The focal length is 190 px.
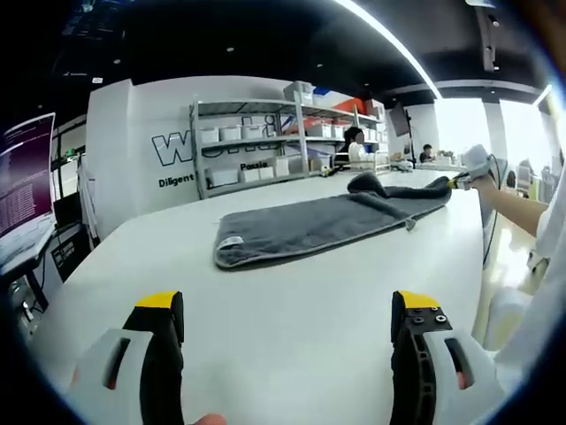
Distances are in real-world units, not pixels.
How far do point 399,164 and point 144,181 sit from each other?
3040 mm

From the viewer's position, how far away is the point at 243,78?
2576 mm

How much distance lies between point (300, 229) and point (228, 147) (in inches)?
105.79

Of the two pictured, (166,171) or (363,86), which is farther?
(363,86)

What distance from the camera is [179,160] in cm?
228.5

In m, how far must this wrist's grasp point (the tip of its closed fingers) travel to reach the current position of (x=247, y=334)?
0.067

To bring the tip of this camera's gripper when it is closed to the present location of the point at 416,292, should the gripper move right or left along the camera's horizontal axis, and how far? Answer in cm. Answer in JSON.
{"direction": "right", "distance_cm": 13.8}

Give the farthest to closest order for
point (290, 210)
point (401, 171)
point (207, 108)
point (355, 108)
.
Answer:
point (355, 108), point (207, 108), point (401, 171), point (290, 210)

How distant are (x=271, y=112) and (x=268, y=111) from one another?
14.6cm

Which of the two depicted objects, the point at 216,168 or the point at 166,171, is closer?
the point at 166,171

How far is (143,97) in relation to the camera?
68.31 inches

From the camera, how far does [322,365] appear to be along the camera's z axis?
0.100 meters

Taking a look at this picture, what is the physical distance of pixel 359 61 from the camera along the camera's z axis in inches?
100.52

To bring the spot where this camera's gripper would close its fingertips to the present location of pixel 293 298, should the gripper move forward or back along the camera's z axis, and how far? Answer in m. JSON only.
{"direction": "forward", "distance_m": 0.058}

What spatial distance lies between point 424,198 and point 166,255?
689mm

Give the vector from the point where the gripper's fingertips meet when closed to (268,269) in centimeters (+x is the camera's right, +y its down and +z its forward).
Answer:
(-2.1, 2.7, 12.2)

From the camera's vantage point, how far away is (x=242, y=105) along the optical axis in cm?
230.4

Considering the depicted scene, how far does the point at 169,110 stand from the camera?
203.8cm

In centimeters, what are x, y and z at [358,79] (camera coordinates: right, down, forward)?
(167.3, -304.8, 325.4)

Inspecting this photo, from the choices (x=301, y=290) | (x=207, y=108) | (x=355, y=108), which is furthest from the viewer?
(x=355, y=108)

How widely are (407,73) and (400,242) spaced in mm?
5008

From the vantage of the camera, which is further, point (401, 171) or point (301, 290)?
point (401, 171)

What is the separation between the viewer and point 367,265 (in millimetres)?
220

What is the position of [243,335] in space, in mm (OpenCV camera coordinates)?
(-37, 108, 137)

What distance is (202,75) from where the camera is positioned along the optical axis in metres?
2.197

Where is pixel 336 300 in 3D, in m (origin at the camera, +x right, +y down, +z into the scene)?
(0.051, 0.089, 0.169)

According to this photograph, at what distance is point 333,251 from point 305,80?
3.985 meters
